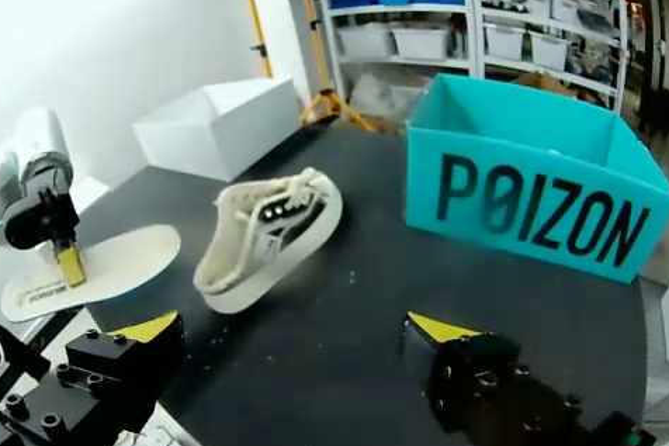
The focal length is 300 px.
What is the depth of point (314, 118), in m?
2.50
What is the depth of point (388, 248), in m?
0.39
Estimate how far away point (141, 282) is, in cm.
27.3
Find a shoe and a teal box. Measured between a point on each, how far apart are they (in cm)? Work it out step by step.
Shoe: pixel (276, 223), depth: about 36.8 cm
Teal box: pixel (536, 173), depth: about 24.9 cm
Difference in the image plane: about 29.7 cm
Depth difference = 36.8 - 24.9 = 11.9 cm
Distance = sqrt(difference in the image plane^2 + depth difference^2) = sqrt(29.7^2 + 11.9^2) = 32.0 cm
